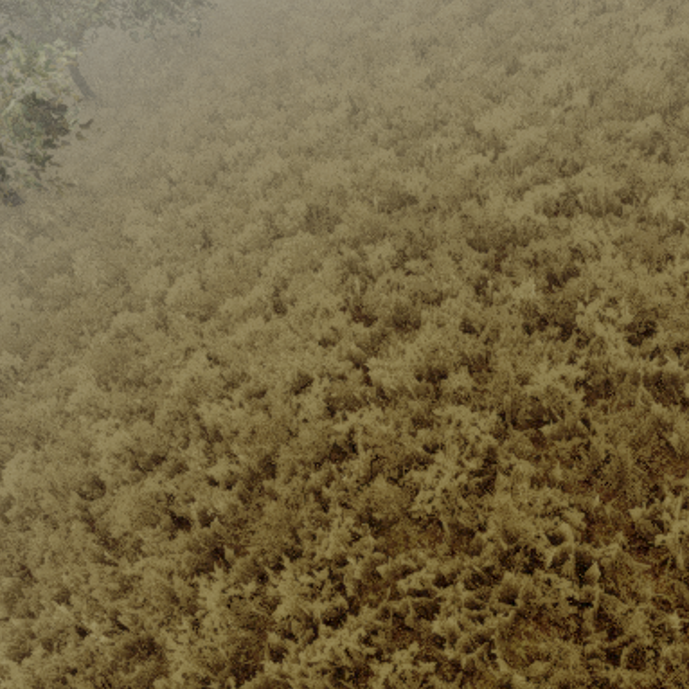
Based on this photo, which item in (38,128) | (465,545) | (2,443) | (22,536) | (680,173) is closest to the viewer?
(465,545)

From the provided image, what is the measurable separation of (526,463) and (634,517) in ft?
3.17

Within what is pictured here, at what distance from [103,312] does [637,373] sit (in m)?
7.77

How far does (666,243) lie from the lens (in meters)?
6.79

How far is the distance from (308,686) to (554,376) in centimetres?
355

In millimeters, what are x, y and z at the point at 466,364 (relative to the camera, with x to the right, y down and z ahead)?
(1437, 265, 6826)

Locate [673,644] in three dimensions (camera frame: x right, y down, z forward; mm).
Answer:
(2310, 2121, 3912)

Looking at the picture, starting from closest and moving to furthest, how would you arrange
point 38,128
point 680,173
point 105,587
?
1. point 105,587
2. point 680,173
3. point 38,128

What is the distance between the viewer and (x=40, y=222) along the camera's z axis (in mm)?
13048

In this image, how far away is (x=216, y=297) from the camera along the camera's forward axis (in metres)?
8.65

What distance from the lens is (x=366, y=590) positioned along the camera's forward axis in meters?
5.19

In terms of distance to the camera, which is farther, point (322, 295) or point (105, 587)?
point (322, 295)

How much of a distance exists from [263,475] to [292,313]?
243 centimetres

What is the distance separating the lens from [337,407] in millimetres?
6735

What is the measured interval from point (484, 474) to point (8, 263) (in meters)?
11.2

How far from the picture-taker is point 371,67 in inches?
532

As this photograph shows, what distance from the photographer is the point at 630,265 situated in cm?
669

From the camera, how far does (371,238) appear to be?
9.00 meters

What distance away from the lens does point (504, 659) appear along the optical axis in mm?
4439

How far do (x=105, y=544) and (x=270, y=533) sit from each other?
8.11 feet

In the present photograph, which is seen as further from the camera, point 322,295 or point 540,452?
point 322,295

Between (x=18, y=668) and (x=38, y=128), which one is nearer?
(x=18, y=668)

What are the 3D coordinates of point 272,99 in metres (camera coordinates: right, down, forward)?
(-1.73, -5.75, 14.31)
